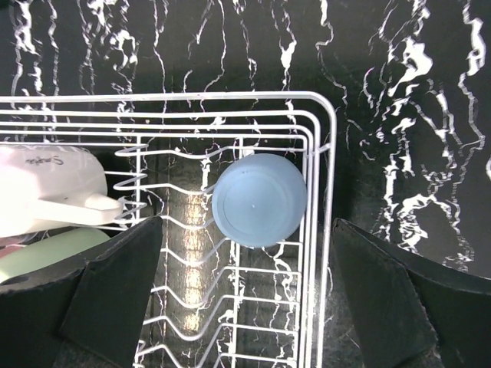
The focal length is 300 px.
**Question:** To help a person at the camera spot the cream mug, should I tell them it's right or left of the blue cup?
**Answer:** left

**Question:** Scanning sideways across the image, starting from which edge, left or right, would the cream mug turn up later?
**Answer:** right

